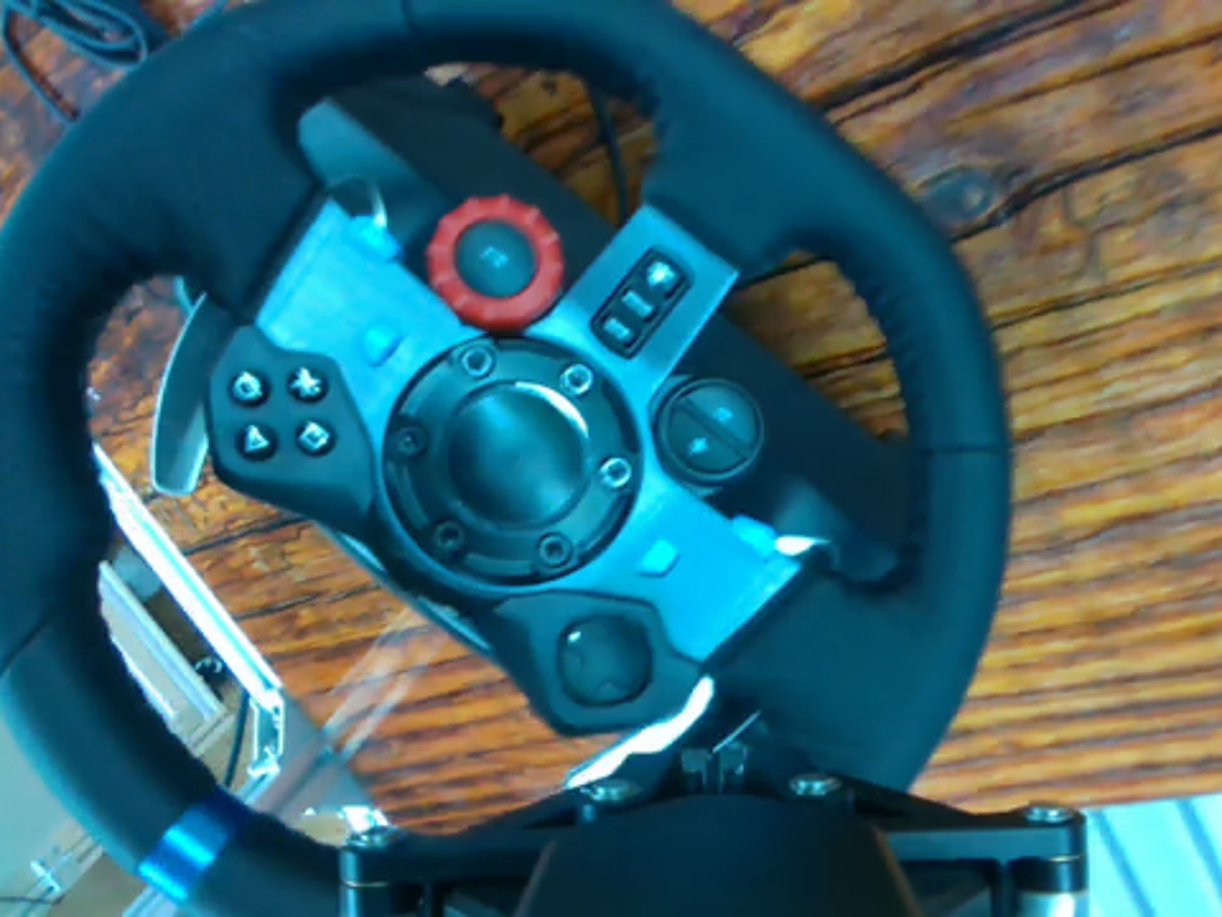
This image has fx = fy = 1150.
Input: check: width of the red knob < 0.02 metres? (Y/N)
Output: N.
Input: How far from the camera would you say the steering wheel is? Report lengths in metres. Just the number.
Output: 0.297
